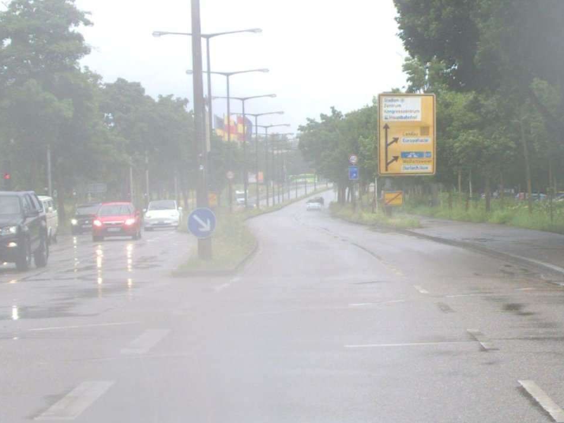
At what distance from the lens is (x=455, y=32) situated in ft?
205

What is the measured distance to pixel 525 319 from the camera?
76.4ft

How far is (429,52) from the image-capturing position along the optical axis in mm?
65923

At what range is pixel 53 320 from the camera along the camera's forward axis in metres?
23.7

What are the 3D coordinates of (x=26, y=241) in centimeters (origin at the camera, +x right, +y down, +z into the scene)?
(-560, 66, 4487)

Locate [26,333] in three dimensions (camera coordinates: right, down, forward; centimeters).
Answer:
(-265, 126, 2122)

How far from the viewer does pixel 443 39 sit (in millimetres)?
65684

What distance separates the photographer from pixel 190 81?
129 feet

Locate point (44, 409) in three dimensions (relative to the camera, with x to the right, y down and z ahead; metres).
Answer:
(-1.66, 1.37, 14.23)

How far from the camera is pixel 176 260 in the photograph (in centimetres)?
3973

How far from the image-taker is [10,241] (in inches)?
1751

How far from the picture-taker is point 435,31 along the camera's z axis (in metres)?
65.4
